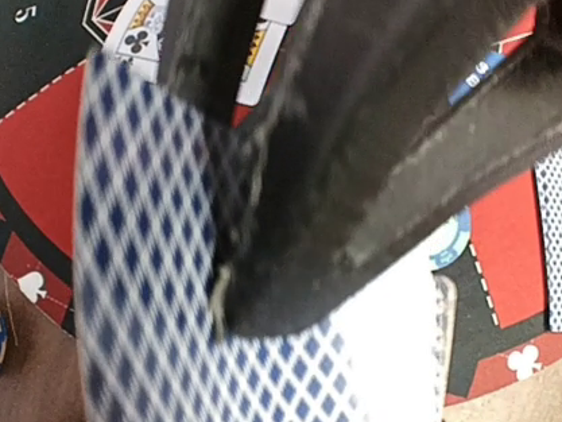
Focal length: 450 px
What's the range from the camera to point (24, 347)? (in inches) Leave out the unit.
6.9
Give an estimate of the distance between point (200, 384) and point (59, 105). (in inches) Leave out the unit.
7.6
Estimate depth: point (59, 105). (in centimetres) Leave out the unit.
19.9
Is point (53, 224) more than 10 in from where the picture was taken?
Nope
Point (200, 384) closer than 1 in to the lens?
Nope
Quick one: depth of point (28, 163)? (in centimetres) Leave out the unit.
19.3
